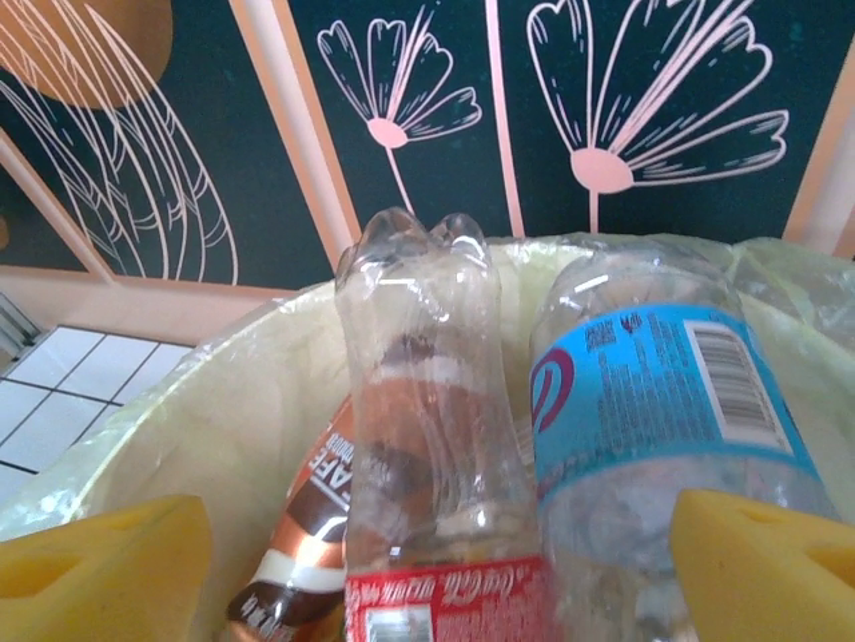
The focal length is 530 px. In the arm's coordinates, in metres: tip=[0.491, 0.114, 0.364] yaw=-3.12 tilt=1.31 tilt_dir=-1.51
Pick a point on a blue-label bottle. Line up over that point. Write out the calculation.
Blue-label bottle: at (655, 401)
Going straight down, the gripper lands at: (473, 626)
Gap right in the picture ≈ 0.050 m
Gap up in the picture ≈ 0.037 m
Picture right, in the arm's axes = (cos(yaw), sin(yaw)) = (cos(-3.12), sin(-3.12)) = (-1.000, -0.022)
Picture up, in the arm's axes = (-sin(yaw), cos(yaw)) = (0.022, -1.000)
Move = gap right * picture right + gap up * picture up = 0.050 * (-1.000, -0.022) + 0.037 * (0.022, -1.000) = (-0.049, -0.038) m
Target = tip + move = (0.491, 0.114) + (-0.049, -0.038) = (0.442, 0.076) m
Length of the move = sqrt((-0.049)^2 + (-0.038)^2) = 0.062 m
Lined up to begin with (within 0.02 m)? 0.062 >= 0.02, so no
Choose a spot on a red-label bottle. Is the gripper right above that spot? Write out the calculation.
Red-label bottle: at (421, 428)
Going straight down, the gripper lands at: (473, 626)
Gap right in the picture ≈ -0.012 m
Gap up in the picture ≈ 0.053 m
Picture right, in the arm's axes = (cos(yaw), sin(yaw)) = (cos(-3.12), sin(-3.12)) = (-1.000, -0.022)
Picture up, in the arm's axes = (-sin(yaw), cos(yaw)) = (0.022, -1.000)
Move = gap right * picture right + gap up * picture up = -0.012 * (-1.000, -0.022) + 0.053 * (0.022, -1.000) = (0.013, -0.053) m
Target = tip + move = (0.491, 0.114) + (0.013, -0.053) = (0.504, 0.061) m
Length of the move = sqrt(0.013^2 + (-0.053)^2) = 0.055 m
Lined up (within 0.02 m)? 0.055 >= 0.02, so no
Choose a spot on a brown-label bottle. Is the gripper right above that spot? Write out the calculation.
Brown-label bottle: at (301, 535)
Going straight down, the gripper lands at: (473, 626)
Gap right in the picture ≈ -0.069 m
Gap up in the picture ≈ 0.051 m
Picture right, in the arm's axes = (cos(yaw), sin(yaw)) = (cos(-3.12), sin(-3.12)) = (-1.000, -0.022)
Picture up, in the arm's axes = (-sin(yaw), cos(yaw)) = (0.022, -1.000)
Move = gap right * picture right + gap up * picture up = -0.069 * (-1.000, -0.022) + 0.051 * (0.022, -1.000) = (0.070, -0.049) m
Target = tip + move = (0.491, 0.114) + (0.070, -0.049) = (0.561, 0.065) m
Length of the move = sqrt(0.070^2 + (-0.049)^2) = 0.085 m
Lined up (within 0.02 m)? 0.085 >= 0.02, so no
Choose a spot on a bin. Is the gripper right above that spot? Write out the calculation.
Bin: at (201, 415)
Going straight down, the gripper lands at: (473, 626)
Gap right in the picture ≈ -0.101 m
Gap up in the picture ≈ 0.083 m
Picture right, in the arm's axes = (cos(yaw), sin(yaw)) = (cos(-3.12), sin(-3.12)) = (-1.000, -0.022)
Picture up, in the arm's axes = (-sin(yaw), cos(yaw)) = (0.022, -1.000)
Move = gap right * picture right + gap up * picture up = -0.101 * (-1.000, -0.022) + 0.083 * (0.022, -1.000) = (0.103, -0.081) m
Target = tip + move = (0.491, 0.114) + (0.103, -0.081) = (0.594, 0.033) m
Length of the move = sqrt(0.103^2 + (-0.081)^2) = 0.131 m
Lined up (within 0.02 m)? 0.131 >= 0.02, so no
